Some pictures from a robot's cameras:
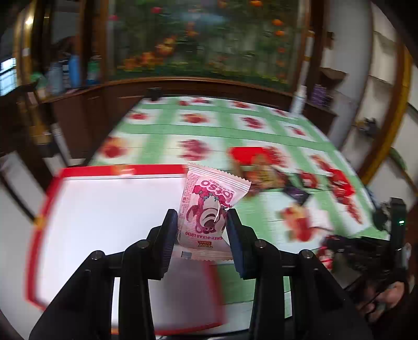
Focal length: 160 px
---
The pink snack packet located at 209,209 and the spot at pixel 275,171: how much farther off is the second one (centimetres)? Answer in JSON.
{"value_cm": 20.6}
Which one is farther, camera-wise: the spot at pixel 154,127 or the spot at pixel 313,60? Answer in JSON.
{"value": "spot at pixel 313,60"}
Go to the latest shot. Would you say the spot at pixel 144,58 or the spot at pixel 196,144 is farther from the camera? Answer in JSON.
{"value": "spot at pixel 144,58"}
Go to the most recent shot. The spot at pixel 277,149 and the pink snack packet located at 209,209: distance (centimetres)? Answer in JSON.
{"value_cm": 36.9}
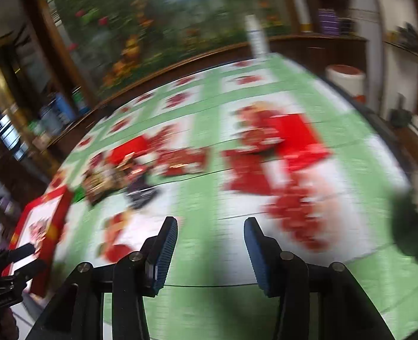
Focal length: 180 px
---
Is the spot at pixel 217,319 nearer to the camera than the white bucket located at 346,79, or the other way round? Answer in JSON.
{"value": "spot at pixel 217,319"}
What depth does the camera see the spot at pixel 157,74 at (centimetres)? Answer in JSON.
{"value_cm": 119.5}
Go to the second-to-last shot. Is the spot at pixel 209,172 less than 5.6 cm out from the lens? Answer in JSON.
{"value": false}
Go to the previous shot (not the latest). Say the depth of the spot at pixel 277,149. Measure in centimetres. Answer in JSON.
{"value_cm": 41.2}
